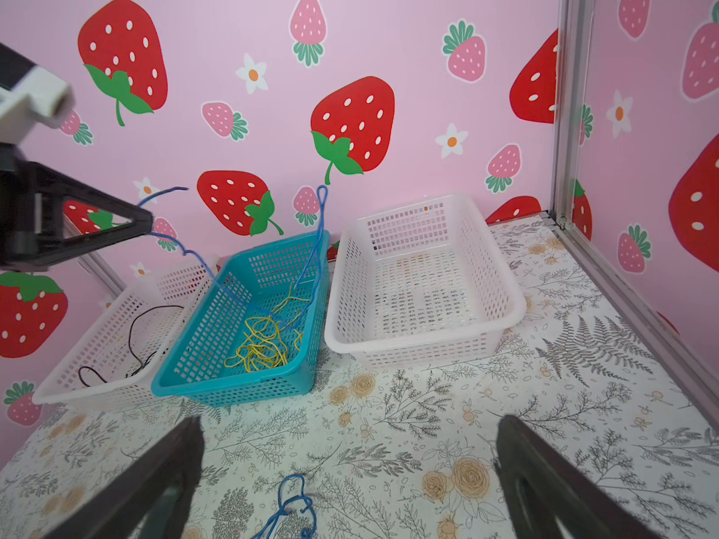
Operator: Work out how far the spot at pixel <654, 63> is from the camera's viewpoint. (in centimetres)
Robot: approximately 36.7 centimetres
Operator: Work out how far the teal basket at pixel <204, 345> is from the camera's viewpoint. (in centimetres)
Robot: approximately 56.0 centimetres
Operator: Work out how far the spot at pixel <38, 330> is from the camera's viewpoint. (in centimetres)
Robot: approximately 70.7 centimetres
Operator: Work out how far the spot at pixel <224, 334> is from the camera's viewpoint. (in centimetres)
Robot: approximately 61.2 centimetres
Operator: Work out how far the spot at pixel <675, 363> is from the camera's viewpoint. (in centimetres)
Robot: approximately 38.6 centimetres
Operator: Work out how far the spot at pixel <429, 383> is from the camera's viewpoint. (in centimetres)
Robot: approximately 44.6 centimetres
